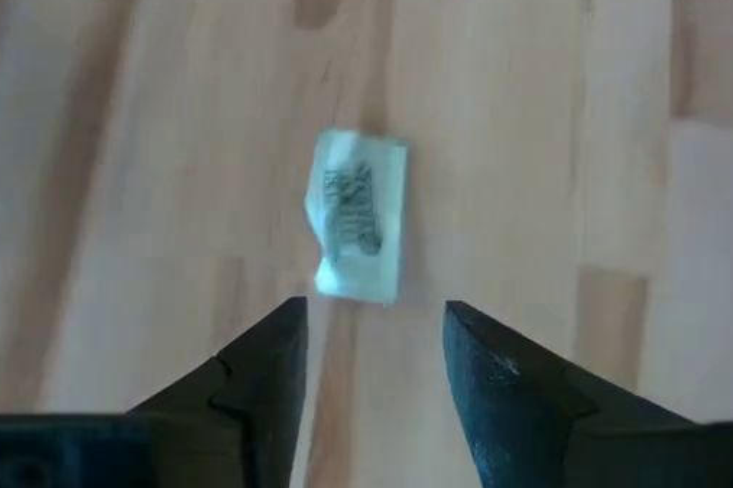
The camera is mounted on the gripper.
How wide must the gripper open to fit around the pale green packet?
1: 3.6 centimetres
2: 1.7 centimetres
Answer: 1
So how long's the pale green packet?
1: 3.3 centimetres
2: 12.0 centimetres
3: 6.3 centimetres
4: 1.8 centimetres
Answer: 3
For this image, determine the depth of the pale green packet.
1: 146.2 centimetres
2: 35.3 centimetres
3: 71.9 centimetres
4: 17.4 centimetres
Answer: 4
